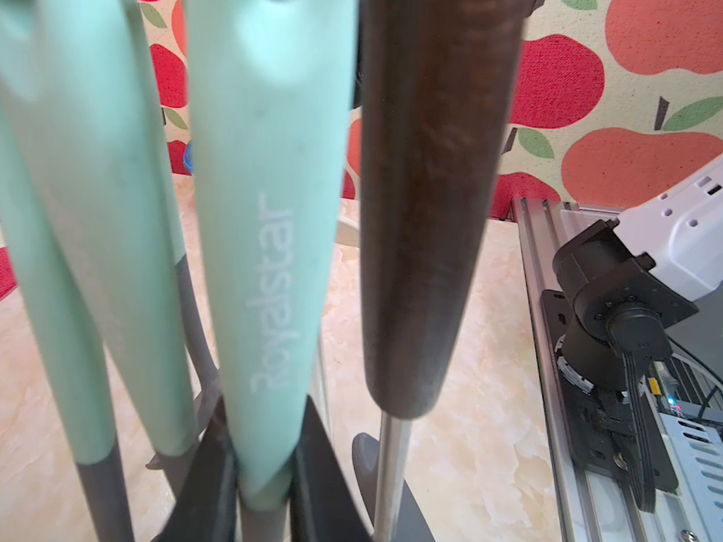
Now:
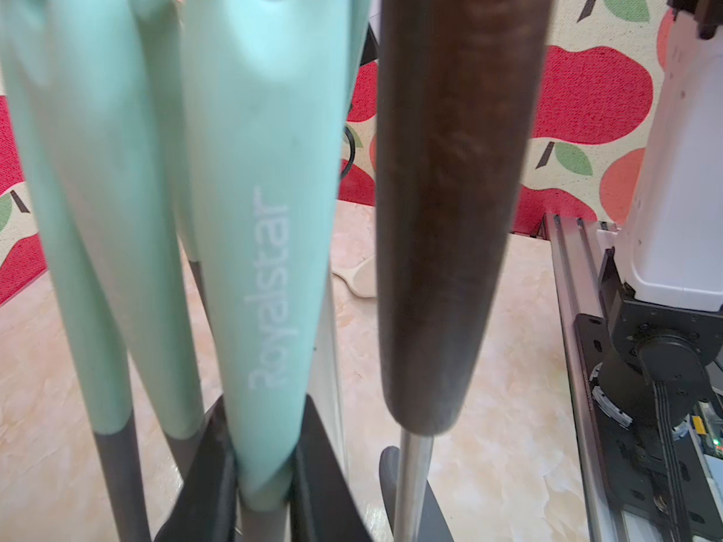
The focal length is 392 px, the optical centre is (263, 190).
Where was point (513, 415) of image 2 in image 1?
[484, 390]
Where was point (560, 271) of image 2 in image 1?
[527, 251]
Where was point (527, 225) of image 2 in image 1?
[497, 209]
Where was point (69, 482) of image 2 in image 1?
[53, 487]
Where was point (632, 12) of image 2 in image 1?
[581, 1]
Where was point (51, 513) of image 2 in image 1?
[36, 519]
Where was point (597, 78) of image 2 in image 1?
[553, 65]
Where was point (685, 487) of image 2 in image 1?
[649, 447]
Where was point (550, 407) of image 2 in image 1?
[519, 379]
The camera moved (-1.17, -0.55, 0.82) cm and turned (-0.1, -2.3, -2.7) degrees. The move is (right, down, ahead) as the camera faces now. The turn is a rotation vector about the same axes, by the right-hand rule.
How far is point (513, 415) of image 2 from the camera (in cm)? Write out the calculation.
Match in image 1: (484, 390)
Lens distortion: small, but non-square pixels can throw off triangulation
Depth by eye ≈ 38.4 cm
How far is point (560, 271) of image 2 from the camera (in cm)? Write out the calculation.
Match in image 1: (527, 251)
Lens distortion: small
Without the rotation = (527, 251) rotated by (0.1, 2.3, 2.7) degrees = (547, 265)
Parallax in x = 547 - 560 = -13 px
Pixels from centre = 547 - 263 = 284 px
Depth = (focal length × move right - pixels from centre × move ahead) / parallax = (392 × (-1.17) - 284 × 0.82) / (-13) = (-458.64 - 232.88) / (-13) = -691.52 / (-13) = 53.2 cm
